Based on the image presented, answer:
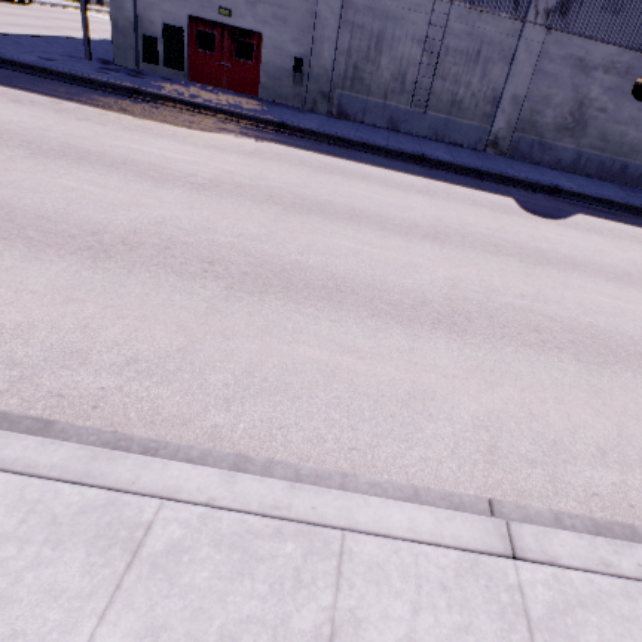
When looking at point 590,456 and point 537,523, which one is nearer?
point 537,523

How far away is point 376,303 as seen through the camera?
6.94 m

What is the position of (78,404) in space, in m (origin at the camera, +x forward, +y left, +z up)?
(4.42, 2.08, -0.74)

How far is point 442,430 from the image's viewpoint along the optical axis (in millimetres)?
4734

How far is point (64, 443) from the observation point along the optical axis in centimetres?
366

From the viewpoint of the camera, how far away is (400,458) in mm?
4322

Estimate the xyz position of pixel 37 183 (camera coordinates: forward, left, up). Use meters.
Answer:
(8.85, 4.74, 2.32)

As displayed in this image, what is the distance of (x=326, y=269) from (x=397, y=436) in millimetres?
3733

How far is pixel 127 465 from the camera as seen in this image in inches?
140

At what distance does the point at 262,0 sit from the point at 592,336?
744 inches

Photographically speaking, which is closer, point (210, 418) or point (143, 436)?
point (143, 436)

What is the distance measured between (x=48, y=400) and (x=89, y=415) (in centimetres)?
41

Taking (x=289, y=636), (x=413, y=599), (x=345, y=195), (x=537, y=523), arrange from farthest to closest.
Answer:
(x=345, y=195) → (x=537, y=523) → (x=413, y=599) → (x=289, y=636)

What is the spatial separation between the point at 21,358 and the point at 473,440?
4431 millimetres

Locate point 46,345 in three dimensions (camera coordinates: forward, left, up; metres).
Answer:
(5.08, 2.67, -0.26)

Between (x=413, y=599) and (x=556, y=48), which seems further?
(x=556, y=48)

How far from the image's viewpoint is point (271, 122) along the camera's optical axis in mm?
17085

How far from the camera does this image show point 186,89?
19.2m

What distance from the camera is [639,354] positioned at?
6.84 meters

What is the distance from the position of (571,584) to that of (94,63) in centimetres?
2365

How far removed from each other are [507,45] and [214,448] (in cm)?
2069

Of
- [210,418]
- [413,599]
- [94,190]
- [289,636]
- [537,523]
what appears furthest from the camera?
[94,190]

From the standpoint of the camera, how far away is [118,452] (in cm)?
364
